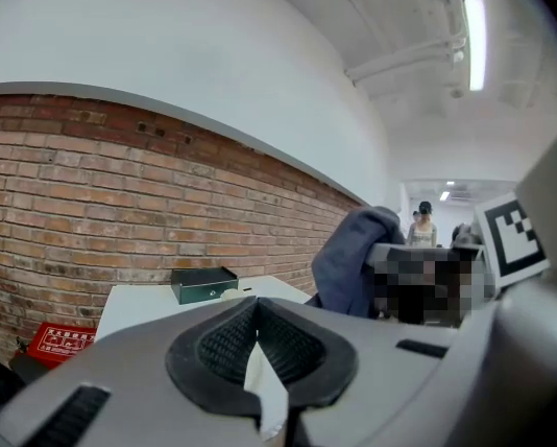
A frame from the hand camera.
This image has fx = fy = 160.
What depth would a depth sensor at the camera report for the cloth at (348, 261)? Answer in cm. Answer: 16.9 cm.
What depth would a depth sensor at the camera report for the point at (343, 135)? Answer in cm. Answer: 121.0 cm.
What depth would a depth sensor at the camera report for the point at (293, 137)? Answer in cm. Answer: 78.7 cm.
